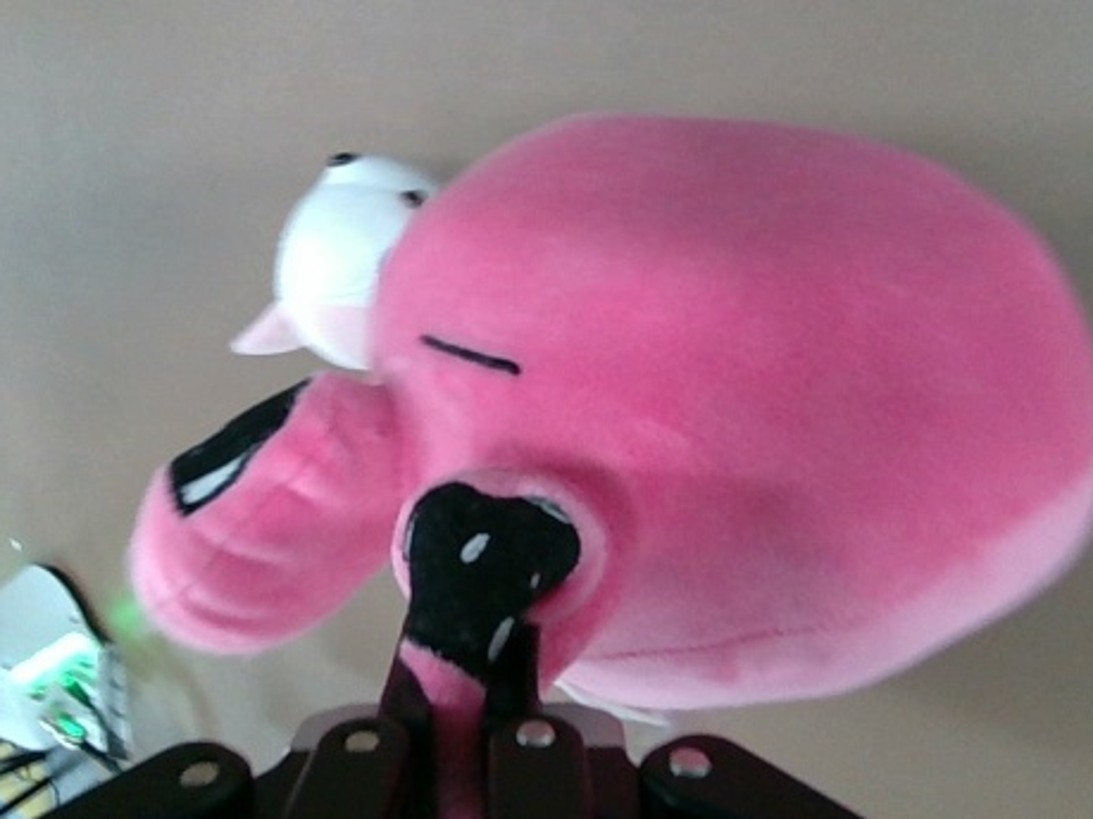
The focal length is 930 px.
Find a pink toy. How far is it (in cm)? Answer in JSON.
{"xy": [751, 394], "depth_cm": 16.7}
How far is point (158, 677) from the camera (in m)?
0.989
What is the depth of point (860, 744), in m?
0.538
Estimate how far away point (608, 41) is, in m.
0.520
